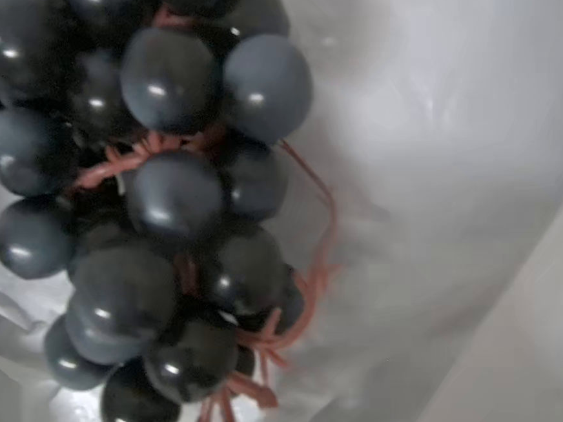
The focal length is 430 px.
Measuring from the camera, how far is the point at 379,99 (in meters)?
0.117

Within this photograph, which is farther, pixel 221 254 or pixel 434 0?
pixel 434 0

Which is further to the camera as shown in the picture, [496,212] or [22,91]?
[496,212]

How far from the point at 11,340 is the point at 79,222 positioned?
7.7cm

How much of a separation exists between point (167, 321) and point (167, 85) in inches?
1.62

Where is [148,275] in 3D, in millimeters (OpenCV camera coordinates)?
(-24, 11, 76)

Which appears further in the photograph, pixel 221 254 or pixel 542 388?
pixel 542 388

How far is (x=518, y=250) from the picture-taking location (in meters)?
0.109

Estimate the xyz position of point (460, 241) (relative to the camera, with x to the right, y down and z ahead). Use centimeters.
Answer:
(4.3, 0.8, 11.2)

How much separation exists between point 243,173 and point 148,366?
41 mm

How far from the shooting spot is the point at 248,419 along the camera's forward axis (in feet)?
0.408

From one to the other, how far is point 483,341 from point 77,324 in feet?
0.310

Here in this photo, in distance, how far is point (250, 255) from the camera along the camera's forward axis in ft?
0.281

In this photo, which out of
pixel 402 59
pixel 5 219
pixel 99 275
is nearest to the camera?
pixel 99 275

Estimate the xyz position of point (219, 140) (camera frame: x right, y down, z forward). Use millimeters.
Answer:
(-14, -14, 94)

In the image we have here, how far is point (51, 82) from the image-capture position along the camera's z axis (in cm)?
8.8

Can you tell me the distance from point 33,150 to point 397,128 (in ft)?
0.285

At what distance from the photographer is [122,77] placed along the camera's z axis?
83 mm

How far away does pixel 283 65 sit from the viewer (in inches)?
3.37

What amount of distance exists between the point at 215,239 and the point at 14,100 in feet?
0.175

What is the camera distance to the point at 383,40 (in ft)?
0.383

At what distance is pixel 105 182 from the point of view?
10.4cm

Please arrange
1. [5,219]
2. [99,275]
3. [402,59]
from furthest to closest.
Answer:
1. [402,59]
2. [5,219]
3. [99,275]
